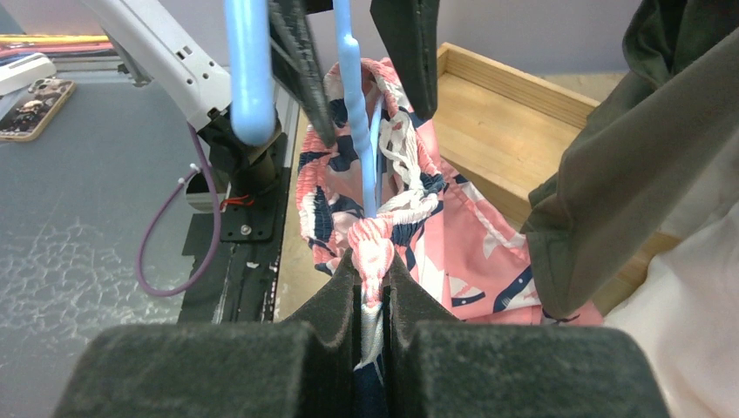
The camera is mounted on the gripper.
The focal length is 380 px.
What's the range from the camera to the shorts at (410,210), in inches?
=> It's roughly 6.2 inches from the lens.
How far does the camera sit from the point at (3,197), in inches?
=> 21.6 inches, roughly.
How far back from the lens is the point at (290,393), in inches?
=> The camera is 1.2 inches from the point at (290,393).
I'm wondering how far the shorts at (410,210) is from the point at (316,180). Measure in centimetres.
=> approx 4.6 centimetres
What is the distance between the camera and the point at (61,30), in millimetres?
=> It's 762 millimetres away.
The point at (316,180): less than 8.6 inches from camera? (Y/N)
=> Y
